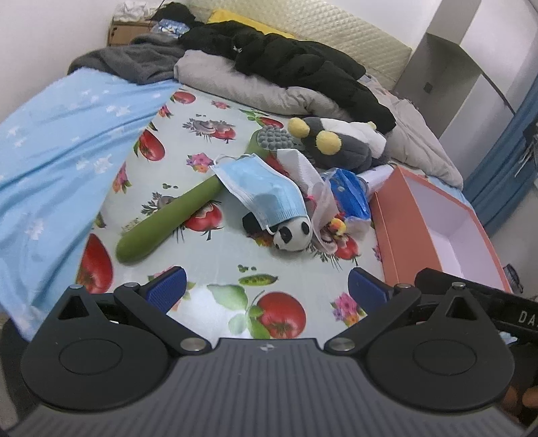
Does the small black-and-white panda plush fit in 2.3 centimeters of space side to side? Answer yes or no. no
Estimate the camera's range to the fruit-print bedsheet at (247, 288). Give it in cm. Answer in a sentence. The image puts the fruit-print bedsheet at (247, 288) at a depth of 31.8 centimeters.
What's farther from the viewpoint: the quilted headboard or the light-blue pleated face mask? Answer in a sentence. Looking at the quilted headboard and the light-blue pleated face mask, the one further back is the quilted headboard.
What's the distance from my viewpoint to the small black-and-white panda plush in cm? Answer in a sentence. The small black-and-white panda plush is at a depth of 35.3 centimeters.
